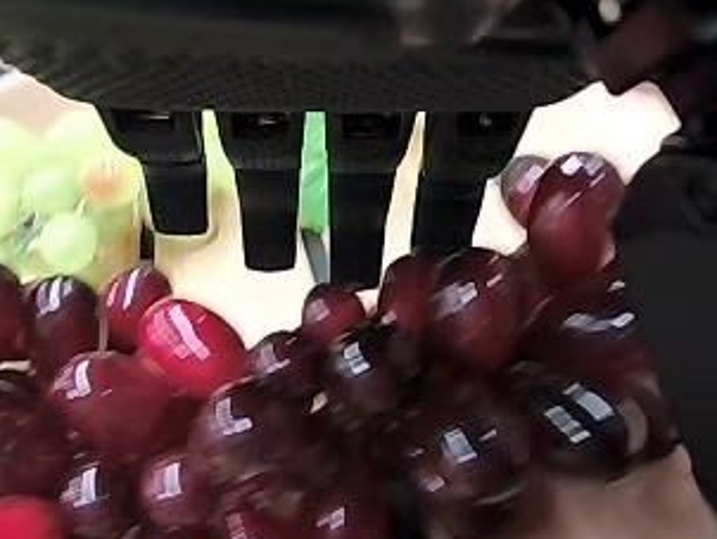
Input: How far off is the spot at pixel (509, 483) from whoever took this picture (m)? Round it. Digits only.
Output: 0.14
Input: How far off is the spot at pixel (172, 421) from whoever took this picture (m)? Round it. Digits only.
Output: 0.16
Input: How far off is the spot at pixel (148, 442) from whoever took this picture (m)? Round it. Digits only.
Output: 0.15
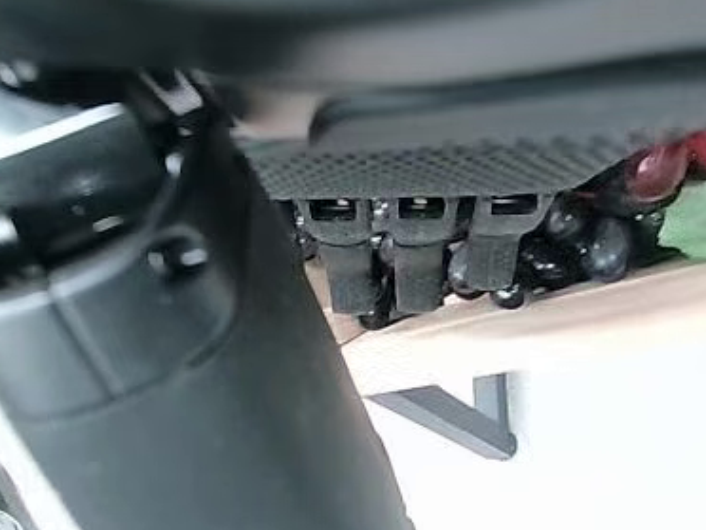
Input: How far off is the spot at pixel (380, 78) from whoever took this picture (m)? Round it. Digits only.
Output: 0.05
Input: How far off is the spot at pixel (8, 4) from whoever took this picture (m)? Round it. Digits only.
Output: 0.05
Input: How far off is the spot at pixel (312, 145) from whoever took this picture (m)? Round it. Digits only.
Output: 0.06
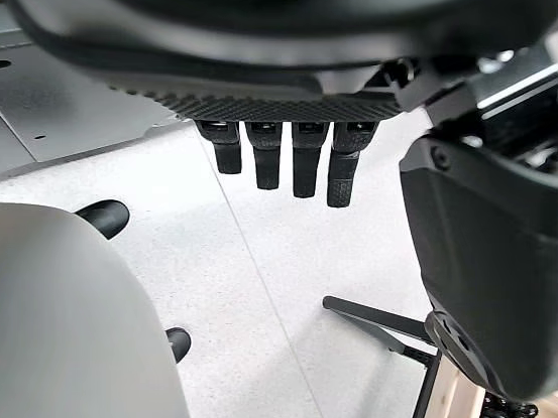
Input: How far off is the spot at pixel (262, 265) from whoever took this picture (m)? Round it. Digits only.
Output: 0.67
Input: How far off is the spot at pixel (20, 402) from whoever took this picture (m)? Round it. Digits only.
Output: 0.09
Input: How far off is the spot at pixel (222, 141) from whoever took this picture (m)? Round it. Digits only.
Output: 0.14
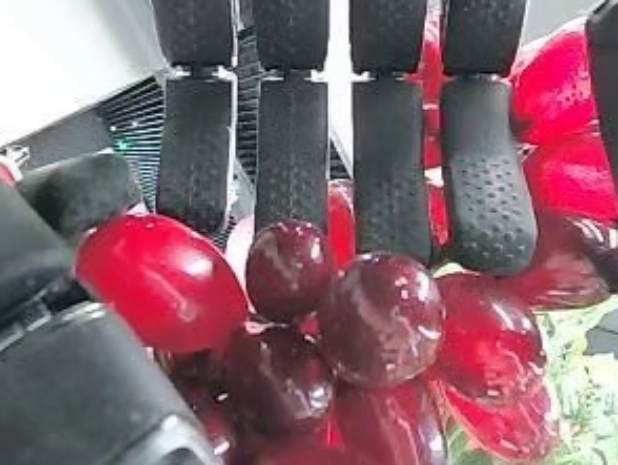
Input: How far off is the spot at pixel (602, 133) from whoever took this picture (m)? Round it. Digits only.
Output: 0.08
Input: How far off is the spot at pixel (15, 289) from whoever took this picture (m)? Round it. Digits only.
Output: 0.07
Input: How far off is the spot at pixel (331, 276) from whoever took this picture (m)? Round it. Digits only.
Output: 0.10
